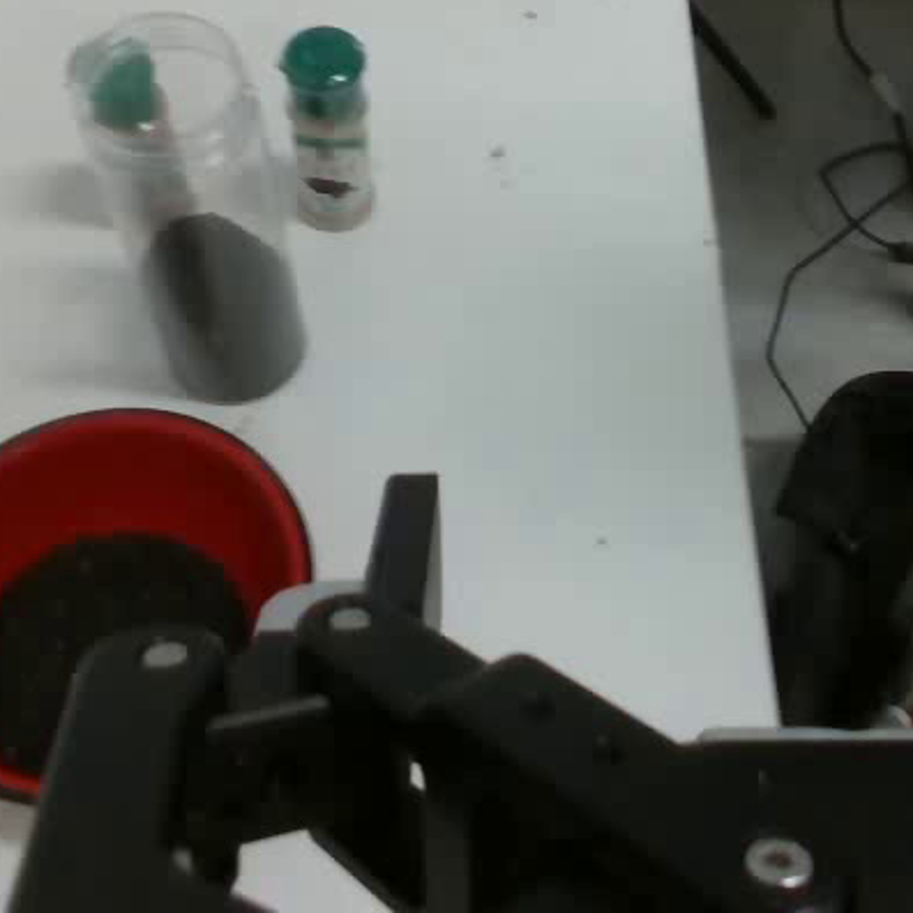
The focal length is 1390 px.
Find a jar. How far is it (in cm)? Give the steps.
Pixel: (167, 116)
Edge pixels: (122, 234), (274, 178)
Size in the image = √((274 - 122)² + (234 - 178)²) = 162 px
Physical size ≈ 6.1 cm
Distance = focal length × physical size / size in the image = 1390 × 6.1 / 162 = 52.3 cm
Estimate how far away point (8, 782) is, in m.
0.485
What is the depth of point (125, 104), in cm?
49.2
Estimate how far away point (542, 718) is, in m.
0.114
